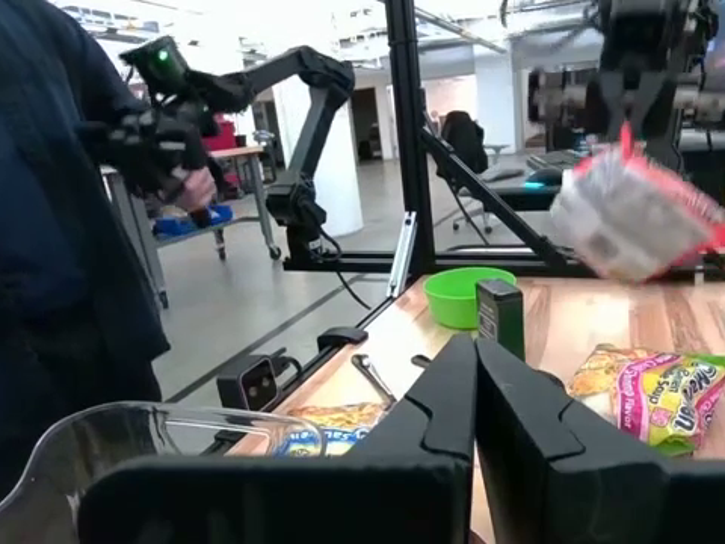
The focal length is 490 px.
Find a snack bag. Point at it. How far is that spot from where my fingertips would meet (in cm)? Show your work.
Where the fingertips would meet: at (477, 359), depth ≈ 10.9 cm
Snack bag: at (651, 390), depth ≈ 36.6 cm
Ahead = object depth − fingertip depth = 36.6 − 10.9 = 25.7 cm
Right of the fingertips ≈ 15.5 cm
Down from the fingertips ≈ 6.7 cm
Straight-line distance = √(ahead² + right² + down²) = √(25.7² + 15.5² + 6.7²) = 30.8 cm
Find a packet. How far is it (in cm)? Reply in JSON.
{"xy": [346, 422], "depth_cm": 36.6}
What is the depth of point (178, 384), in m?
2.30
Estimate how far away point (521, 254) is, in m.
0.82
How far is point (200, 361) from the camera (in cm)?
250.3
